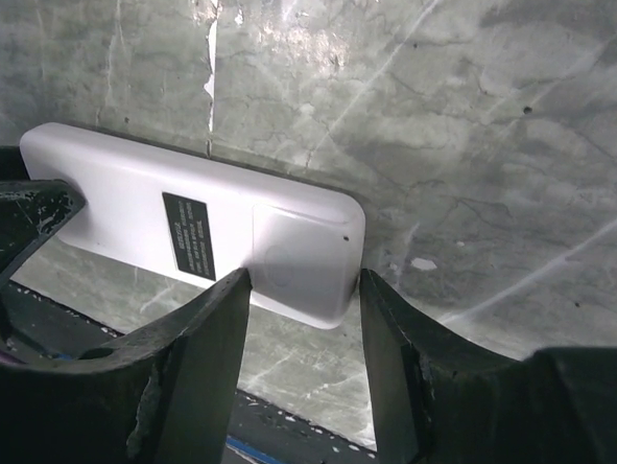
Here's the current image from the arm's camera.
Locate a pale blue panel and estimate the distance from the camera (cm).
The camera can't see the pale blue panel from here.
how far away is the black label from the camera in this shot
Answer in a sentence.
The distance from the camera to the black label is 15.0 centimeters.
From the camera's point of view, which is nearer: the point at (184, 238) or the point at (318, 9)? Answer in a sentence.
Of the point at (318, 9) and the point at (184, 238), the one nearer the lens is the point at (318, 9).
Point to the outlined panel.
(294, 256)
